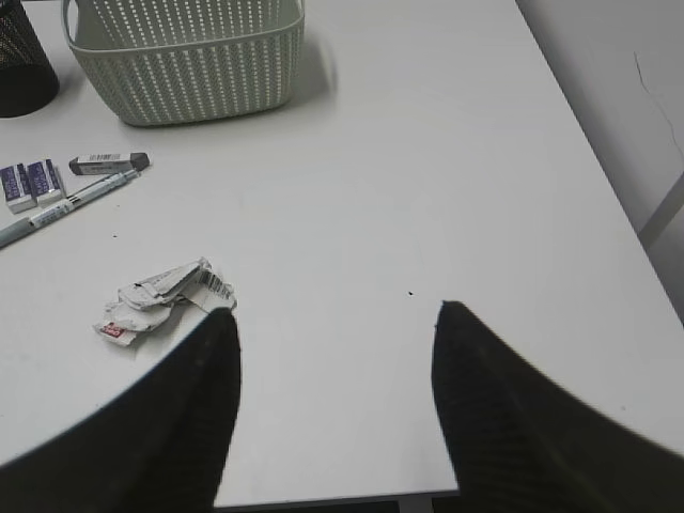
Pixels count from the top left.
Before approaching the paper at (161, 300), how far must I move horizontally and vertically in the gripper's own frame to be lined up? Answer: left: 0.12 meters / down: 0.12 meters
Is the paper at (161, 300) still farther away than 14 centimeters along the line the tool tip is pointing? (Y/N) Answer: Y
